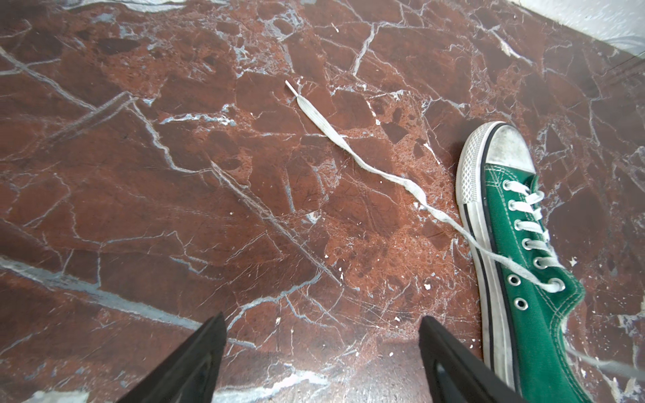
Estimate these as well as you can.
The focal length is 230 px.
> Is moving the gripper left a move away from the green canvas sneaker @ [525, 312]?
Yes
> Which lateral direction increases the gripper's distance from the white rubber toe cap @ [509, 153]?
Left
> To reach the white rubber toe cap @ [509, 153], which vertical direction in the picture must the green canvas sneaker @ [525, 312] travel?
Up
